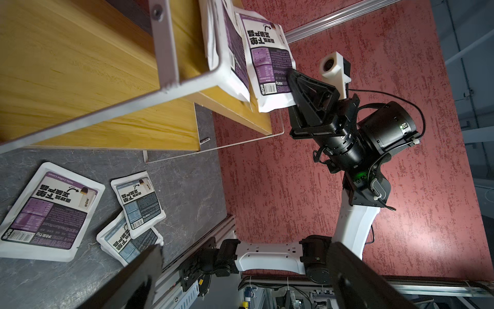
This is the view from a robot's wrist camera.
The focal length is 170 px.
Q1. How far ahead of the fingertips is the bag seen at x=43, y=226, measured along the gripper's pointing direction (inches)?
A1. 4.8

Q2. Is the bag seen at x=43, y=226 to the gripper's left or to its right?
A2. left

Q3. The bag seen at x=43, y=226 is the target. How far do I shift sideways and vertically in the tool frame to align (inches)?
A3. left 11.8 / down 4.7

